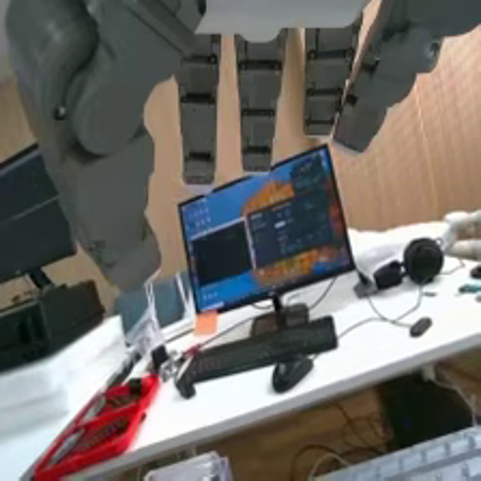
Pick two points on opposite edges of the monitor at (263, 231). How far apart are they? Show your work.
True size ≈ 53.4 cm
Opposite edges: (187, 256), (340, 206)
Apparent size = √((340 - 187)² + (256 - 206)²) = 161 px
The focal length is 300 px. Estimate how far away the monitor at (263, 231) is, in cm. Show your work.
Depth = focal length · true size / apparent size = 300 · 53.4 / 161 = 99.5 cm
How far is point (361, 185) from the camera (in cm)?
242.7
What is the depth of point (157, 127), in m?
2.646
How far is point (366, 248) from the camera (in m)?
0.989
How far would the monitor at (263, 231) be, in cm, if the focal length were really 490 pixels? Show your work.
Depth = focal length · true size / apparent size = 490 · 53.4 / 161 = 162.5 cm
